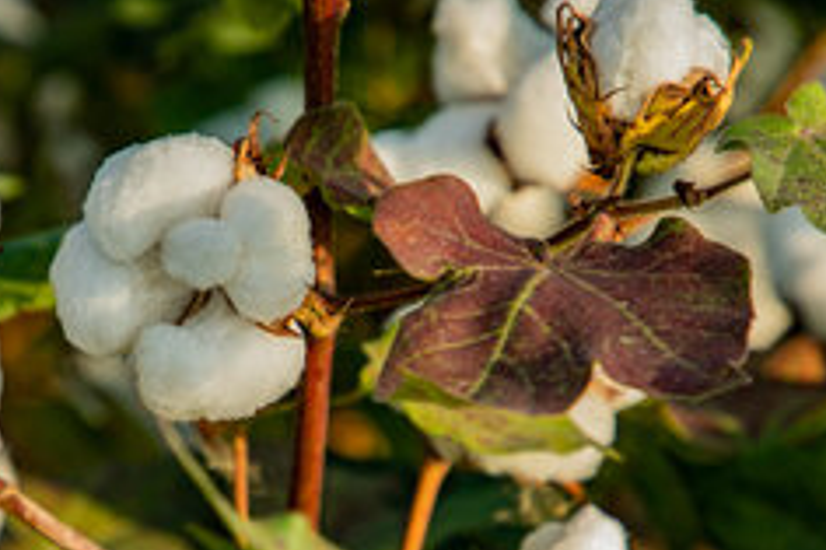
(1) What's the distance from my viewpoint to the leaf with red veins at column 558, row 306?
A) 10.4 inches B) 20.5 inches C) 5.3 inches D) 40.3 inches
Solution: B
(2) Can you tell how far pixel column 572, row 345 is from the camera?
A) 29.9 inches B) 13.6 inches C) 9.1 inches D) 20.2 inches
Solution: D
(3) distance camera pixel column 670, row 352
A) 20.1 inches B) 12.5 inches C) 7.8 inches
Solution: A
